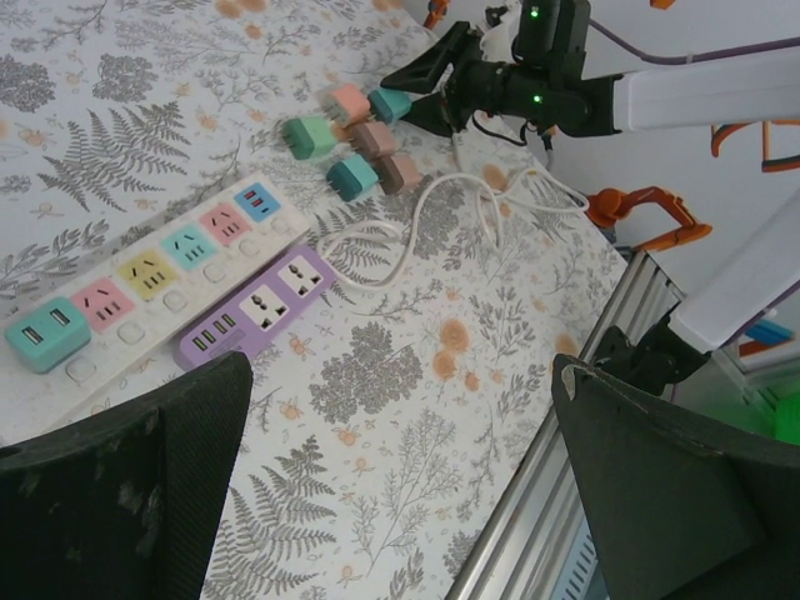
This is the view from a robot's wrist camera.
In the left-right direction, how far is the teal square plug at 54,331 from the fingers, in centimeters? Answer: Left 21.8 cm.
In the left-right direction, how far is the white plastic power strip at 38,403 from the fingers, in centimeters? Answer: Left 24.2 cm.
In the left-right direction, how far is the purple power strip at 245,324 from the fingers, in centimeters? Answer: Left 13.1 cm.
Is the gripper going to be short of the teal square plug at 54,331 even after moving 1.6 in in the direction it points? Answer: Yes.
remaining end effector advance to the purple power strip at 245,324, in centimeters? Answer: Around 17.0 cm.
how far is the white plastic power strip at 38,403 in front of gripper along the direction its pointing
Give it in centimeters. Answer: Around 7.2 cm.
